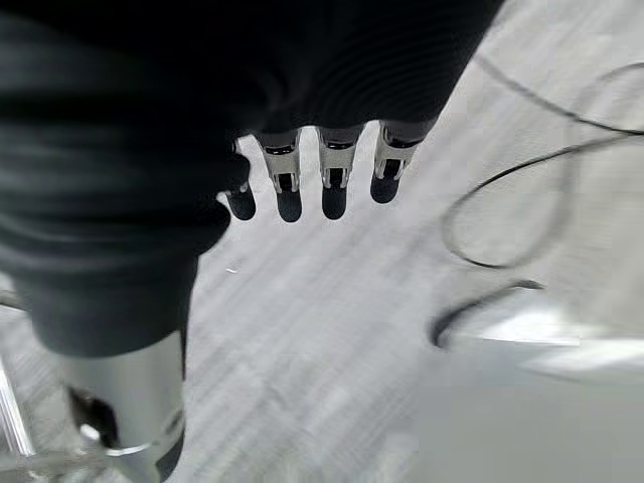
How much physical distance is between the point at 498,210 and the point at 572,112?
262 millimetres

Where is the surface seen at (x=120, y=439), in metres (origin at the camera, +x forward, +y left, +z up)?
(0.064, 0.037, -0.036)

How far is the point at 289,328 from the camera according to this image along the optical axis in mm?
636

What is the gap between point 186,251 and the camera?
62 millimetres

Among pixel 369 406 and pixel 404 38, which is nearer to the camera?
pixel 404 38

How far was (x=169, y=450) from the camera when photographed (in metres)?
0.079

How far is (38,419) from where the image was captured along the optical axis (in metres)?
0.595

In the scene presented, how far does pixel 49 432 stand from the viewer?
0.585 meters

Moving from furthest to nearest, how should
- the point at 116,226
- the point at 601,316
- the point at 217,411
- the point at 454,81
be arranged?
the point at 217,411, the point at 601,316, the point at 454,81, the point at 116,226

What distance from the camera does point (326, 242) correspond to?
2.195 ft

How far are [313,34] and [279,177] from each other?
110 mm

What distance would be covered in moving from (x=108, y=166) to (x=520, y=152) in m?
0.763

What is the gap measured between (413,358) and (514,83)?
0.619 m

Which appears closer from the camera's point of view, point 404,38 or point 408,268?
point 404,38

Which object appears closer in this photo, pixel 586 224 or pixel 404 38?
pixel 404 38

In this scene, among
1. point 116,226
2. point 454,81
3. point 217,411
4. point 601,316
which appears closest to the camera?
point 116,226

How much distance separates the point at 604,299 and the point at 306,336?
1.669 feet

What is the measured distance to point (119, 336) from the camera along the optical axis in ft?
0.184

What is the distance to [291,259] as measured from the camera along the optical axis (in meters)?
0.677

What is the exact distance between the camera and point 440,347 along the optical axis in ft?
1.848

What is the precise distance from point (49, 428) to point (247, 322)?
1.319 feet

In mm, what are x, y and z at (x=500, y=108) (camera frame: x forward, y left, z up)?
(671, -406, 313)

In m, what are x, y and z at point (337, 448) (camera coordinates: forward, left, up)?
(0.557, -0.053, -0.333)
